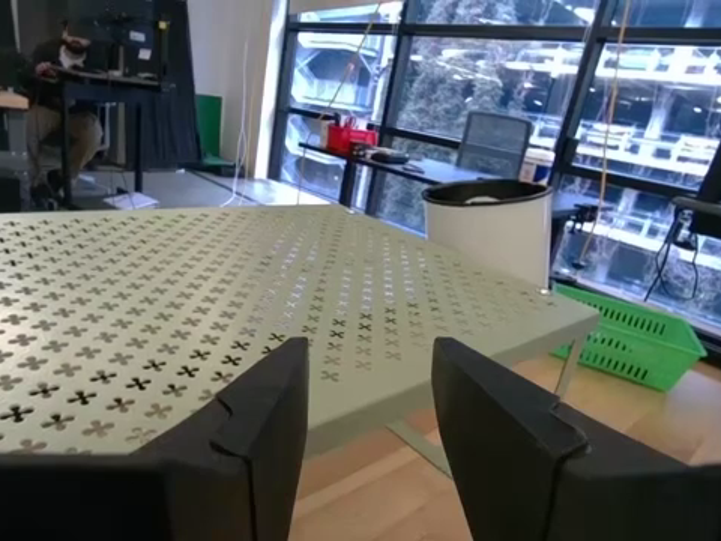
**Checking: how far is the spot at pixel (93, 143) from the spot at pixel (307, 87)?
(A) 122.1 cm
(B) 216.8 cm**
B

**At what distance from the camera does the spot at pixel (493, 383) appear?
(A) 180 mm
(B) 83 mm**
B

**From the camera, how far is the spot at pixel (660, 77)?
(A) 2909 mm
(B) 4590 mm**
A

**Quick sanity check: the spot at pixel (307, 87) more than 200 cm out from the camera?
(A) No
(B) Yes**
B

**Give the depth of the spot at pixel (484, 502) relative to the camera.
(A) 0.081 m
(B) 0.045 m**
A

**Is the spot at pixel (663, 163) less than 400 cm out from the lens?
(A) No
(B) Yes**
B

